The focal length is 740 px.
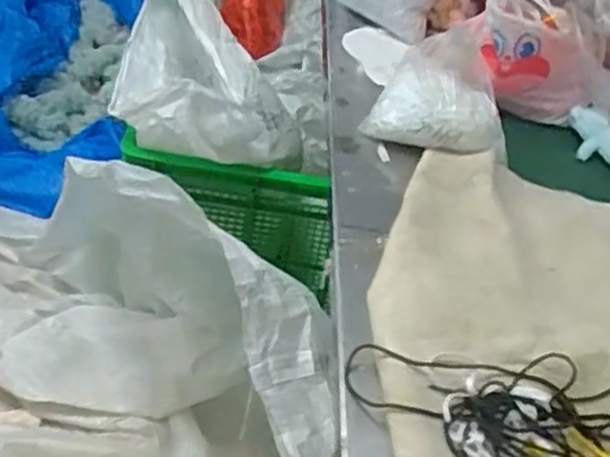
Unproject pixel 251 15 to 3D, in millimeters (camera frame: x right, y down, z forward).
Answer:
(-137, -547, 1893)

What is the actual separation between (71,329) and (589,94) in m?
1.119

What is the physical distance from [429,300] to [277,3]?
4.084 ft

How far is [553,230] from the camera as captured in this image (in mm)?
1057

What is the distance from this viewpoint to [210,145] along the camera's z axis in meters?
1.259

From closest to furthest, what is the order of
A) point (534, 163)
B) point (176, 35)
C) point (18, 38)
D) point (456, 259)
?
point (456, 259)
point (534, 163)
point (176, 35)
point (18, 38)

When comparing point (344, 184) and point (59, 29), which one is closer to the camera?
point (344, 184)

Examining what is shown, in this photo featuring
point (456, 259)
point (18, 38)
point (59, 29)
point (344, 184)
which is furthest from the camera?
point (59, 29)

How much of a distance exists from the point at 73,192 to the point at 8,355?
0.362 meters

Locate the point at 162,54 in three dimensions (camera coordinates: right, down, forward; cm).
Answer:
(-27.5, -33.7, 142.8)

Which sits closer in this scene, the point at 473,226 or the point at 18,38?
the point at 473,226

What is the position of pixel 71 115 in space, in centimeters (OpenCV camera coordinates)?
(-62.3, -30.1, 196.6)

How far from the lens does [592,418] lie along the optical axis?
82.1 centimetres

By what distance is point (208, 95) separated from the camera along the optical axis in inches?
48.61

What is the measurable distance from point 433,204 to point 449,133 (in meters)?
0.135

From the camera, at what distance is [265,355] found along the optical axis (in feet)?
3.491

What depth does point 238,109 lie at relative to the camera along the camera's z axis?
1.248 metres

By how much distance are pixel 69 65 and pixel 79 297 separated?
71.5cm

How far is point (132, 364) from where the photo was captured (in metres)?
1.523

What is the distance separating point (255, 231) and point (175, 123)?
11.67 inches

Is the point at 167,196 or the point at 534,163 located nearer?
the point at 167,196

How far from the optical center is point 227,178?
1.334 meters

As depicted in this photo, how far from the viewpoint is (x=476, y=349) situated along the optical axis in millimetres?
846
